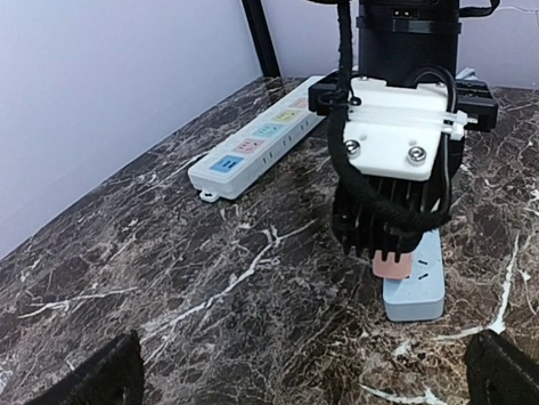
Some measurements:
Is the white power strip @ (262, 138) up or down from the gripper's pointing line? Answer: down
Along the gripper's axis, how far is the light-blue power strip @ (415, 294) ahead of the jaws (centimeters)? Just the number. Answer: 12.7
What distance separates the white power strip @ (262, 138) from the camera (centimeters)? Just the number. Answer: 50.8
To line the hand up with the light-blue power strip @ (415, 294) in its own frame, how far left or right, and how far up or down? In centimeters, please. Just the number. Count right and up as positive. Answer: 7.6, -10.3
